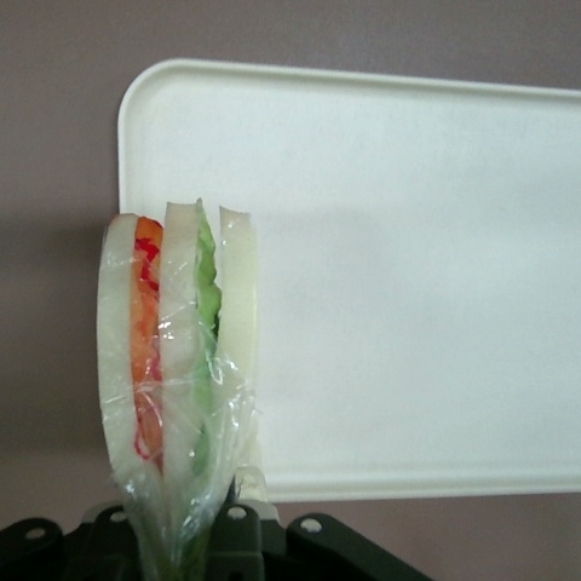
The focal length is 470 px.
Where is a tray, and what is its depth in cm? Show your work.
Location: (447, 224)
Edge pixels: (377, 76), (377, 498)
Span in the image = 498 - 76 = 422 px
True span ≈ 27.5 cm
Distance from the camera = focal length × true span / span in the image = 470 × 27.5 / 422 = 30.6 cm
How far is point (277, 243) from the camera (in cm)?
27.9
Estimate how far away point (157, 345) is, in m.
0.13
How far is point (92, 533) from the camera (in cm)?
10.5
